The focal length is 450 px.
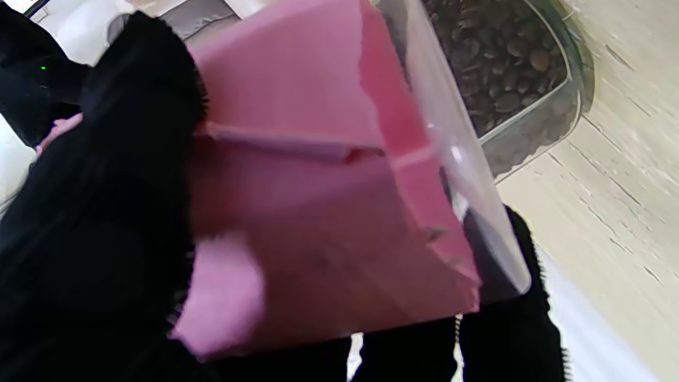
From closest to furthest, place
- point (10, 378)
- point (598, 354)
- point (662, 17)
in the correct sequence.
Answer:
1. point (10, 378)
2. point (662, 17)
3. point (598, 354)

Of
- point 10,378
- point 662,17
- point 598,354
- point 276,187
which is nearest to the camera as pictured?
point 10,378

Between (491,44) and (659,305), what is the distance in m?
0.258

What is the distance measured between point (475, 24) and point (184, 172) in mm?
177

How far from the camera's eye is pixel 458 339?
0.391ft

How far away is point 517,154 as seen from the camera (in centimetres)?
23.5

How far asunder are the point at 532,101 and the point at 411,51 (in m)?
0.141

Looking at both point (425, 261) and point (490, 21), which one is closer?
point (425, 261)

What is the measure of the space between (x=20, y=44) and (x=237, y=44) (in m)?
0.257

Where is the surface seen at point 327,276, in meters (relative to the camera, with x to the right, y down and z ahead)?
(-0.002, 0.016, 0.085)

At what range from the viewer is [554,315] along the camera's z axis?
0.530m

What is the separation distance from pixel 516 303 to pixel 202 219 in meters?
0.076

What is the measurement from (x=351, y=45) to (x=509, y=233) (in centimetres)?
5.6

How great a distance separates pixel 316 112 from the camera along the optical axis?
0.257ft

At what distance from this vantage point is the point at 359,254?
0.271 ft

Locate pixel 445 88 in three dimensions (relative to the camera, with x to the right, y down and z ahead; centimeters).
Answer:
(2.2, -2.2, 9.7)

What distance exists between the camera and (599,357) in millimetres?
511

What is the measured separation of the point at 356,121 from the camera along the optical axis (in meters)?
0.076

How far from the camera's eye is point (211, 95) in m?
0.084

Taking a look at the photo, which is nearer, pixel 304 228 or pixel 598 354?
pixel 304 228

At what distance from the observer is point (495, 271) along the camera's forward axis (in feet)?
0.341

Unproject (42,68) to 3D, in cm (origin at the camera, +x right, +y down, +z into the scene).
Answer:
(-18.2, -7.5, 25.2)

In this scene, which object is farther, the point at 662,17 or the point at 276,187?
the point at 662,17
